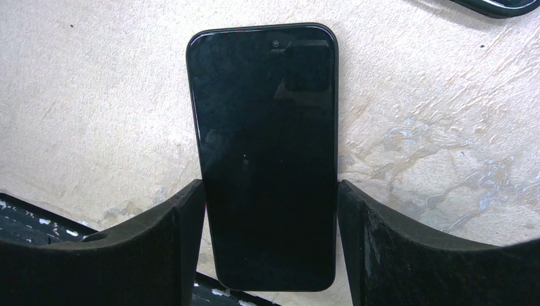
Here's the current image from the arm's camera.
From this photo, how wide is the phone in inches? Measured across, the phone comes to 2.8 inches.
